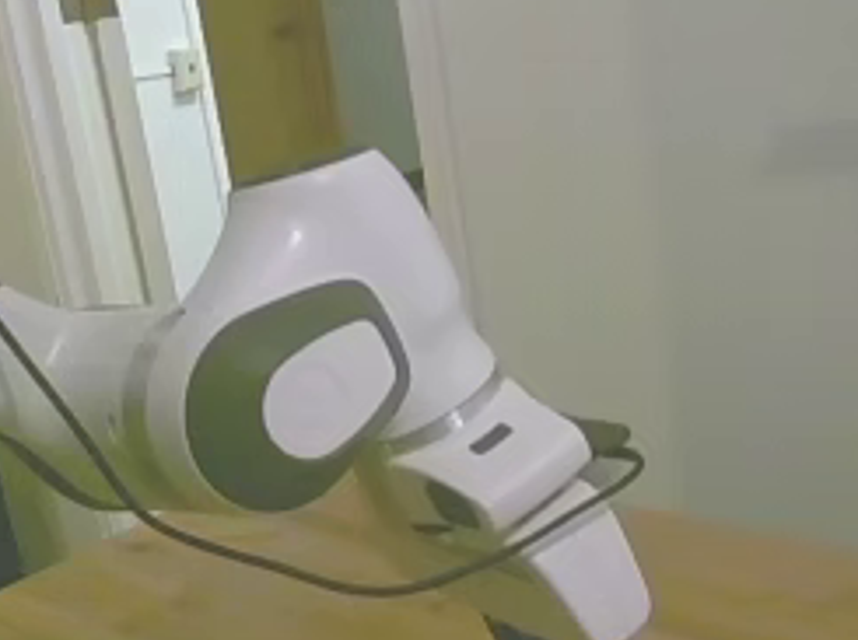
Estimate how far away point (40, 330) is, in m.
0.62
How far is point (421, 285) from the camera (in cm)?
62.8
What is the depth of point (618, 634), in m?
0.62
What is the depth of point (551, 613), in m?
0.64
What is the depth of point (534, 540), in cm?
61.1
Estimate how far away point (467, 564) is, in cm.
69.1
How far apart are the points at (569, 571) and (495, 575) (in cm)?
6.7
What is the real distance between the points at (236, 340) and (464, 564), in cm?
20.2
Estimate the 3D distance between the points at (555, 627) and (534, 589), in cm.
2.2
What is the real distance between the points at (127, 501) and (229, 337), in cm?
11.6
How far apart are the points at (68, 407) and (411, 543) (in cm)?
20.7
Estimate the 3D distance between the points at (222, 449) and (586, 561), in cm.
17.3
